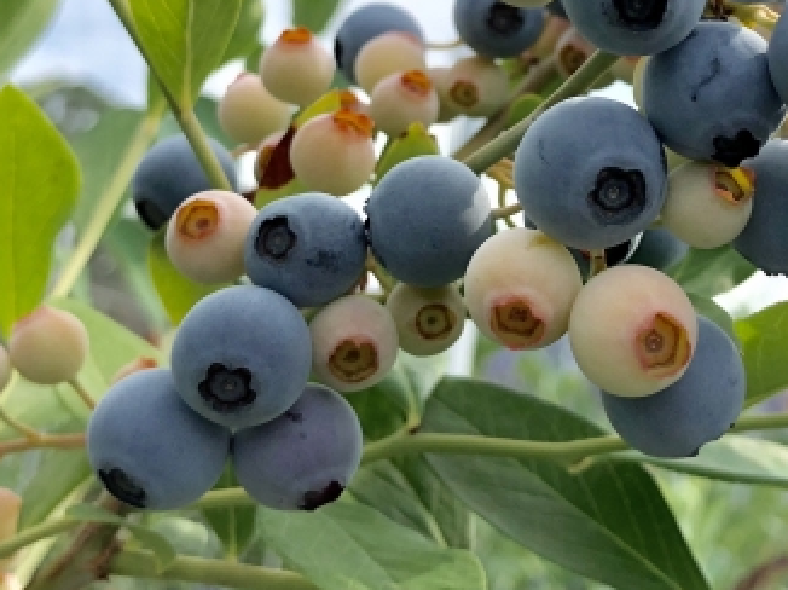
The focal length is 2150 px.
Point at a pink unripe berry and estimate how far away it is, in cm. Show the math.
Position in the image: (520, 288)
Opposite edges: (520, 228), (520, 346)
Size in pixels = 346 − 228 = 118 px
Real size ≈ 1.2 cm
Distance from the camera = focal length × real size / size in pixels = 2150 × 1.2 / 118 = 21.9 cm
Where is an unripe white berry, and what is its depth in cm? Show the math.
Position in the image: (632, 332)
Opposite edges: (629, 264), (634, 395)
Size in pixels = √((634 − 629)² + (395 − 264)²) = 131 px
Real size ≈ 1.4 cm
Distance from the camera = focal length × real size / size in pixels = 2150 × 1.4 / 131 = 23.0 cm
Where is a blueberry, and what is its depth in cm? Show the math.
Position in the image: (591, 172)
Opposite edges: (516, 155), (665, 189)
Size in pixels = √((665 − 516)² + (189 − 155)²) = 153 px
Real size ≈ 1.6 cm
Distance from the camera = focal length × real size / size in pixels = 2150 × 1.6 / 153 = 22.5 cm
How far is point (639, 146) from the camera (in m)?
0.221
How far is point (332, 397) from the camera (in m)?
0.249
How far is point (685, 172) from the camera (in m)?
0.230
